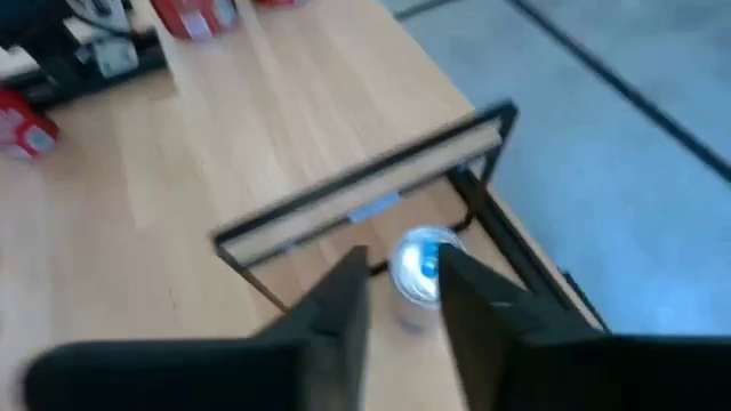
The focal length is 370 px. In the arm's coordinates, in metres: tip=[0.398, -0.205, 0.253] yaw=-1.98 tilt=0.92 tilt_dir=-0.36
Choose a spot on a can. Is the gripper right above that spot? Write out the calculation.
Can: pixel (420, 265)
Spot straight below the gripper: (396, 380)
Gap right in the image ≈ 0.017 m
Gap up in the image ≈ 0.051 m
Image right, in the arm's axes = (cos(yaw), sin(yaw)) = (cos(-1.98), sin(-1.98)) = (-0.398, -0.917)
Image up, in the arm's axes = (-sin(yaw), cos(yaw)) = (0.917, -0.398)
Move = gap right × image right + gap up × image up = 0.017 × (-0.398, -0.917) + 0.051 × (0.917, -0.398) = (0.040, -0.036) m
Target = tip + move = (0.398, -0.205) + (0.040, -0.036) = (0.438, -0.241) m
Distance to move = √(0.040² + (-0.036)²) = 0.054 m
Lined up (within 0.02 m)? 0.054 ≥ 0.02, so no
